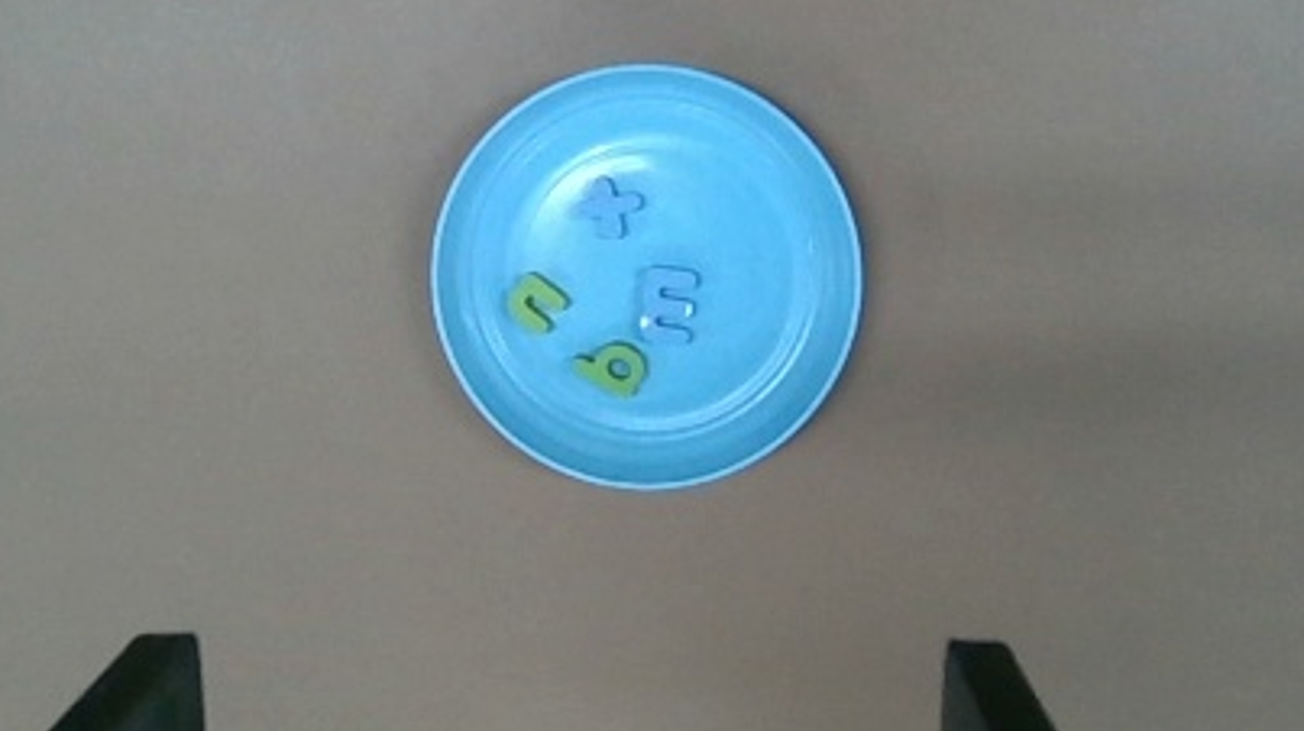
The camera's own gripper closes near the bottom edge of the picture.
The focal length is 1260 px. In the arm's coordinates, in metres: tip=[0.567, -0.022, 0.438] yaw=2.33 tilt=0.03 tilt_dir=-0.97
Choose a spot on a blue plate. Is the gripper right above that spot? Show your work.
Blue plate: at (645, 253)
Going straight down, the gripper lands at: (660, 290)
Gap right in the image ≈ -0.006 m
Gap up in the image ≈ 0.018 m
Image right, in the arm's axes = (cos(yaw), sin(yaw)) = (cos(2.33), sin(2.33)) = (-0.688, 0.725)
Image up, in the arm's axes = (-sin(yaw), cos(yaw)) = (-0.725, -0.688)
Move = gap right × image right + gap up × image up = -0.006 × (-0.688, 0.725) + 0.018 × (-0.725, -0.688) = (-0.009, -0.017) m
New position = tip + move = (0.567, -0.022) + (-0.009, -0.017) = (0.558, -0.039) m
Length of the move = √((-0.009)² + (-0.017)²) = 0.019 m
Lined up (within 0.02 m)? 0.019 < 0.02, so yes
